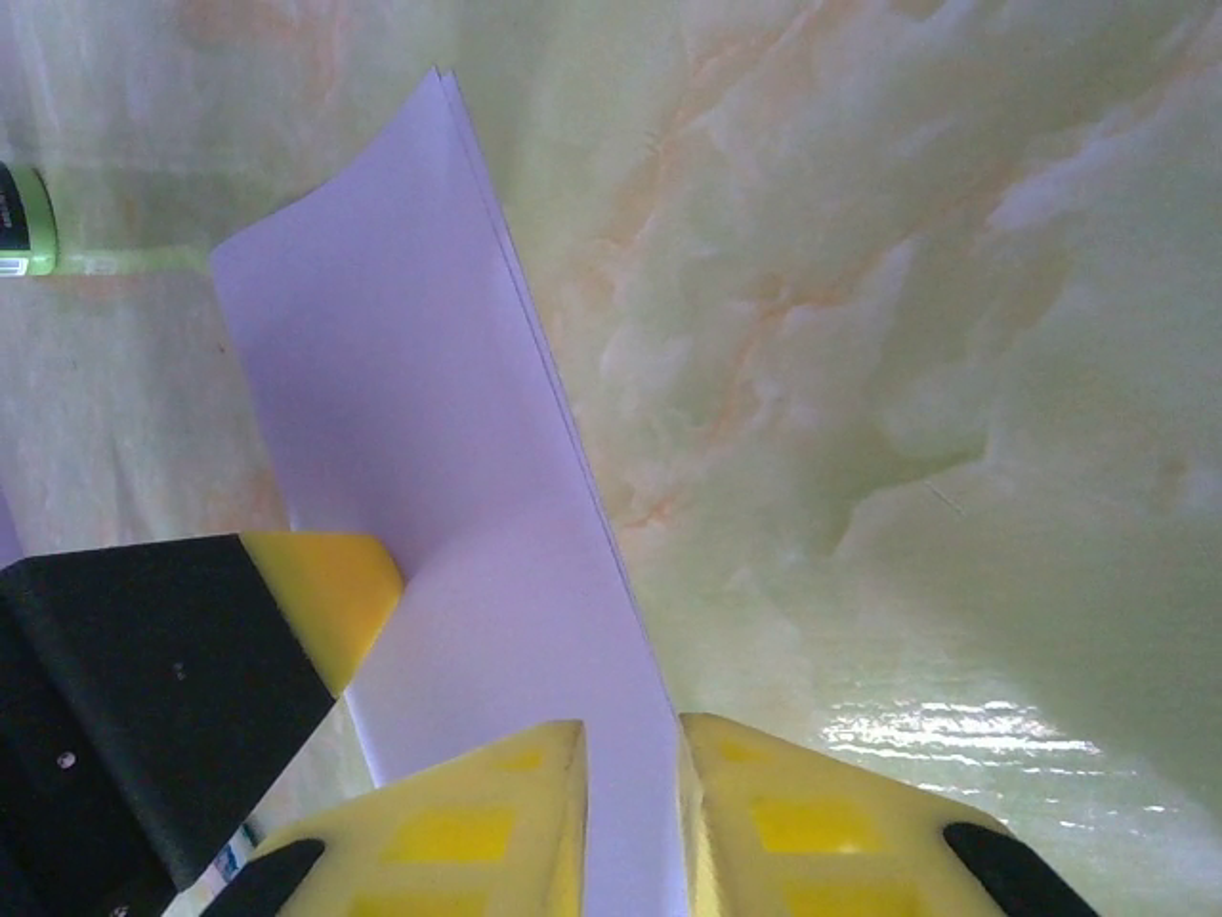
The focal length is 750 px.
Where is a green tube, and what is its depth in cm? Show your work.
Pixel: (27, 220)
Edge pixels: (28, 169), (28, 274)
Size in pixels = 274 - 169 = 105 px
True size ~ 4.6 cm
Depth = focal length * true size / size in pixels = 750 * 4.6 / 105 = 32.9 cm
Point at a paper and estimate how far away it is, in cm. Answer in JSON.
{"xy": [417, 428], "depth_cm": 17.5}
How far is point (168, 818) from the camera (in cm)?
11.9
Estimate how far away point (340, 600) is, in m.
0.150
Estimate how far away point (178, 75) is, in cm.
22.0
